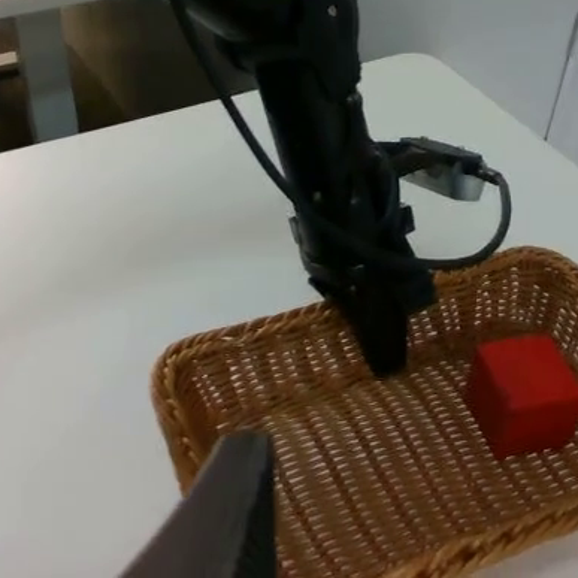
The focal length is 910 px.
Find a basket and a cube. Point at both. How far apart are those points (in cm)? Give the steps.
Basket: at (171, 386), depth ≈ 56.1 cm
Cube: at (526, 395), depth ≈ 57.9 cm
Difference across the image ≈ 22.3 cm
Depth difference = 57.9 − 56.1 = 1.8 cm
Distance = √(difference across the image² + depth difference²) = √(22.3² + 1.8²) = 22.4 cm
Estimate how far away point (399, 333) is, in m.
0.579
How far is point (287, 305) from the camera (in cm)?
74.9
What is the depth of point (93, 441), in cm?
63.2
